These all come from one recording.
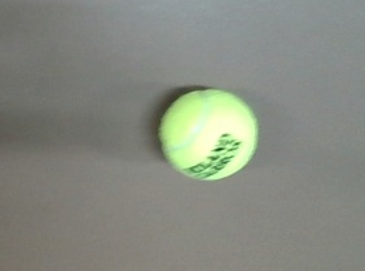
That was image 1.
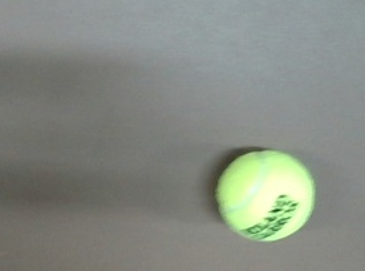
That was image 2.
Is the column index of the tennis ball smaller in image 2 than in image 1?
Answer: no
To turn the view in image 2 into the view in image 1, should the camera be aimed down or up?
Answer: down
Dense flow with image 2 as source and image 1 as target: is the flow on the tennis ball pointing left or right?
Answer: left
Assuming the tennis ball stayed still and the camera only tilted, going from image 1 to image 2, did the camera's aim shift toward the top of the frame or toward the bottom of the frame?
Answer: toward the top of the frame
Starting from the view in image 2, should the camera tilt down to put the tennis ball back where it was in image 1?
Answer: yes
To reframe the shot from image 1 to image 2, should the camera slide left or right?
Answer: left
